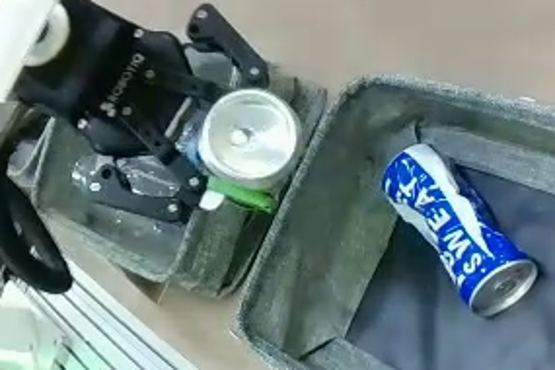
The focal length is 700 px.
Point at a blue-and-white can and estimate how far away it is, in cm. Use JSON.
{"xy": [493, 271], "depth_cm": 42.8}
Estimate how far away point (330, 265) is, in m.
0.557
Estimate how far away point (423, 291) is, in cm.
51.3
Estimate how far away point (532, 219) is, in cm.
47.2
